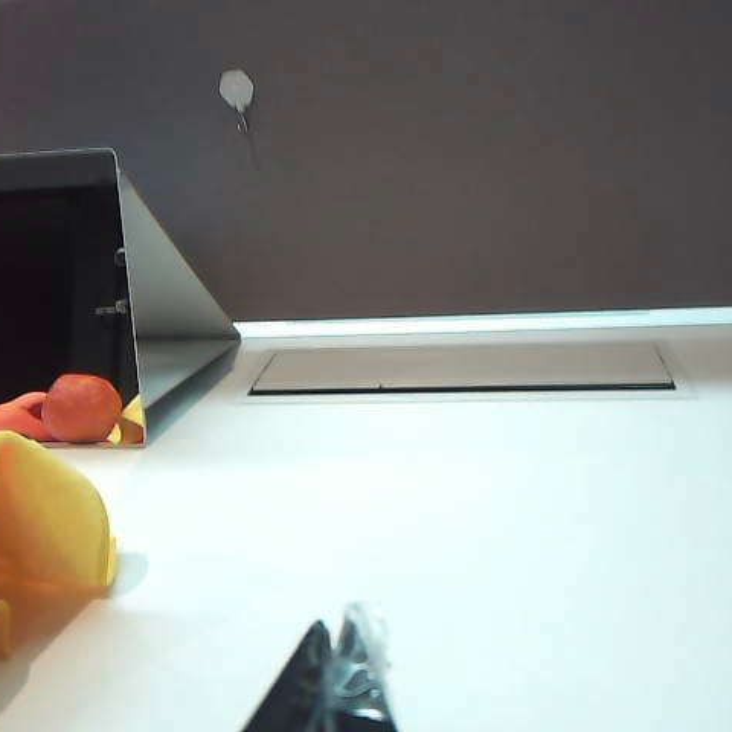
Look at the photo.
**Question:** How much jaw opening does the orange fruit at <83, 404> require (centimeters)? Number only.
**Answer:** 6.7

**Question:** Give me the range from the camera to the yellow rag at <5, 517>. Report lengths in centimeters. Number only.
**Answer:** 37.2

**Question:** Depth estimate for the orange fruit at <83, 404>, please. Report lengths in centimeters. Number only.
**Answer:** 55.7

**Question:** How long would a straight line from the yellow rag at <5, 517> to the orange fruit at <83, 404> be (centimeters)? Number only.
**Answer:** 19.7

